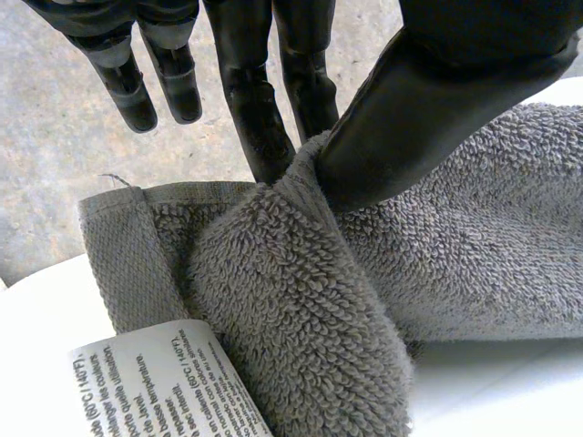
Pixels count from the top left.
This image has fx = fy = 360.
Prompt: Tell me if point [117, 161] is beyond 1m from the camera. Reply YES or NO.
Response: NO.

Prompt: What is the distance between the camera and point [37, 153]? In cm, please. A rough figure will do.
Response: About 56cm.

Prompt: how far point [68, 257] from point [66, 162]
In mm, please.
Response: About 164mm.

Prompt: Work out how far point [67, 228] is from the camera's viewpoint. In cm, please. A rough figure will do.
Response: About 60cm.

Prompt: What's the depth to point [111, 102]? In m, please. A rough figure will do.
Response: About 0.57m.

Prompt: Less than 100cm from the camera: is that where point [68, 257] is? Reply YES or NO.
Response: YES.

